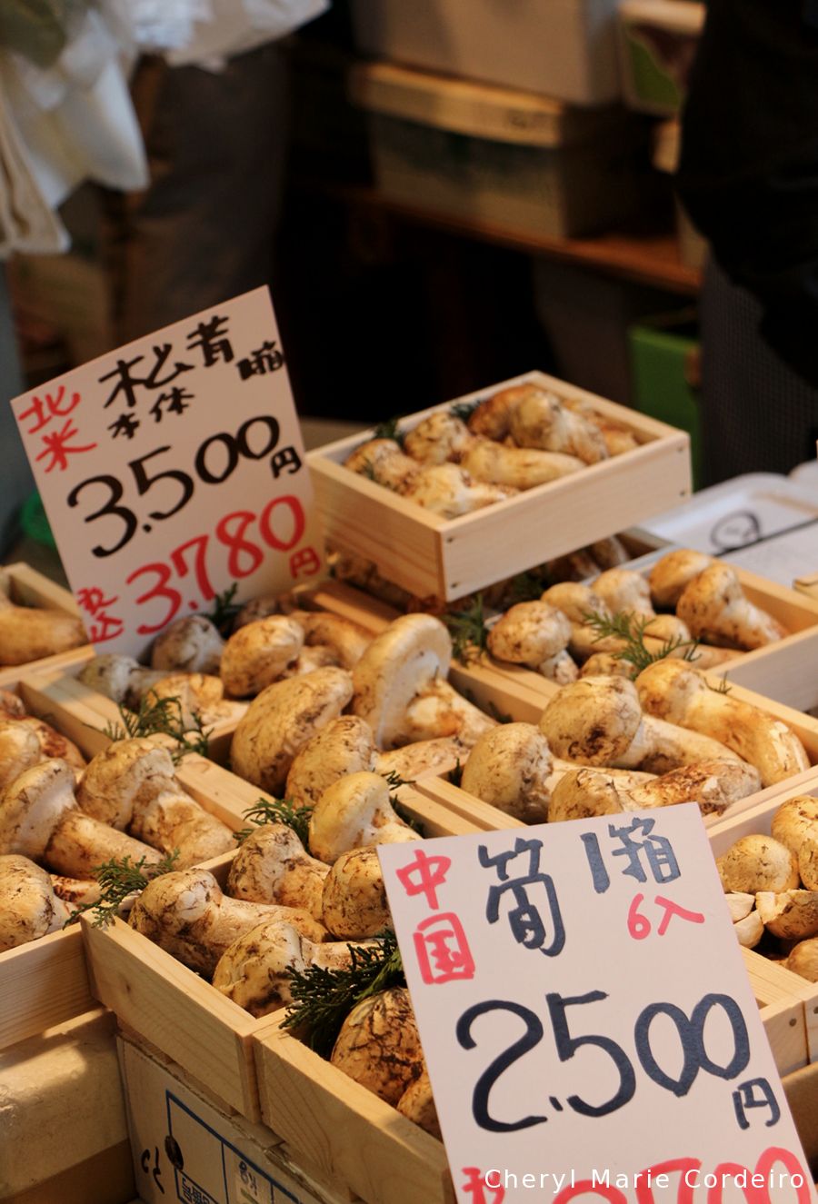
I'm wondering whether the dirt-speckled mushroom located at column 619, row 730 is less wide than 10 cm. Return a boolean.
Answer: true
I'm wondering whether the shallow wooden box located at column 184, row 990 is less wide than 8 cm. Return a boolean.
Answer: false
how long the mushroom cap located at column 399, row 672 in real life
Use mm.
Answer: 81 mm
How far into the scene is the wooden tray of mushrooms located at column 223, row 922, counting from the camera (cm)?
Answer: 127.3 cm
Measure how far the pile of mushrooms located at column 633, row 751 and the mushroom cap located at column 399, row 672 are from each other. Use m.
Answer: 0.166 m
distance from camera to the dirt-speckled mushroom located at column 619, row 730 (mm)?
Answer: 1379 mm
